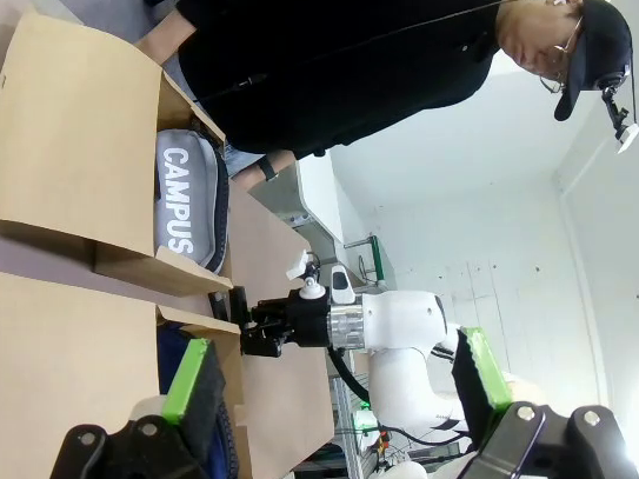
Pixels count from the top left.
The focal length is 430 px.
Of the two, the grey pouch @ <185, 205> and the spot at <628, 197>, which one is farther back?
That's the spot at <628, 197>.
How far from the camera would you say the spot at <71, 318> is (meters)?
About 0.300 metres from the camera.
For the spot at <11, 318> and the spot at <45, 94>, whose distance to the camera is larger?
That's the spot at <45, 94>.
What's the range from the camera to the spot at <421, 266> (meters)?
3.535 metres from the camera.
Who's farther from the camera here, the spot at <65, 133> or the spot at <408, 356>?
the spot at <408, 356>
What's the spatial distance between the grey pouch @ <185, 205> and the spot at <45, 94> (meters)?
It comes to 0.227 metres.
In three-dimensional space, how far apart are the spot at <65, 133> and the spot at <421, 266> (meters)?
Approximately 3.395 metres.
